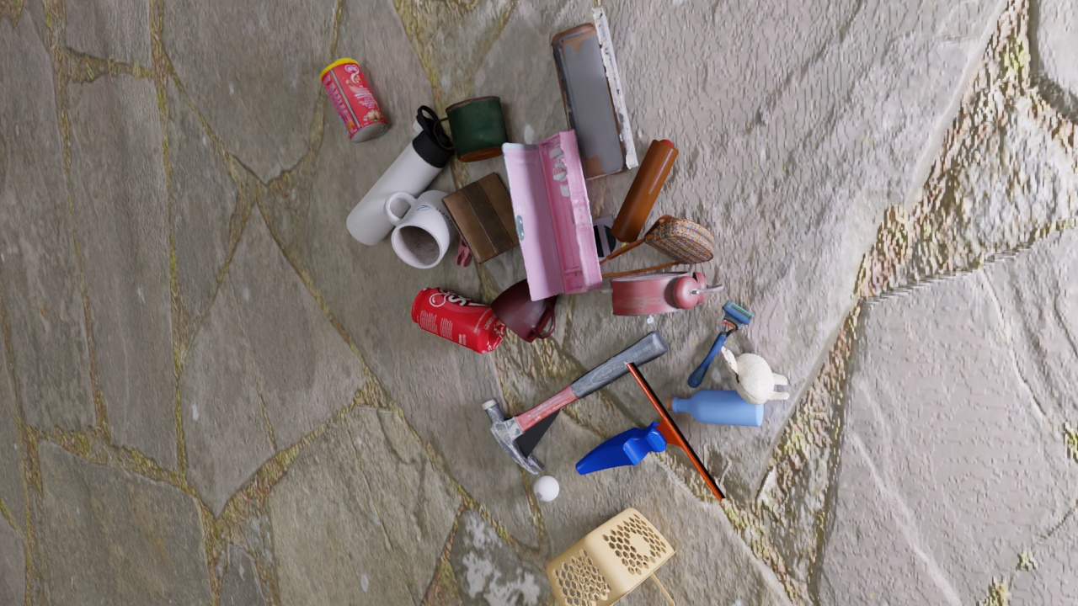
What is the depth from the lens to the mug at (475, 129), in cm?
116.7
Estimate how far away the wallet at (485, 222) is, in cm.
118.3
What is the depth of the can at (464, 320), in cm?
123.6
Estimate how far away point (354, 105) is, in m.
1.23
